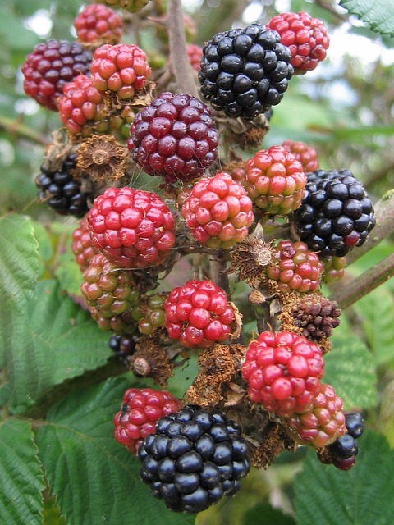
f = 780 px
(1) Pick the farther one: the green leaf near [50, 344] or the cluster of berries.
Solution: the green leaf
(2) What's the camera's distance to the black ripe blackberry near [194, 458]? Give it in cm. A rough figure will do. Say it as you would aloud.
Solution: thirteen centimetres
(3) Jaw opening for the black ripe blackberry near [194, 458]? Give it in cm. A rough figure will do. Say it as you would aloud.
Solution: two centimetres
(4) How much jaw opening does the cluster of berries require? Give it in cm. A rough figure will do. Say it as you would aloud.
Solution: six centimetres
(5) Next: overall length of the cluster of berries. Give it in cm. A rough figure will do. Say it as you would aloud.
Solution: nine centimetres
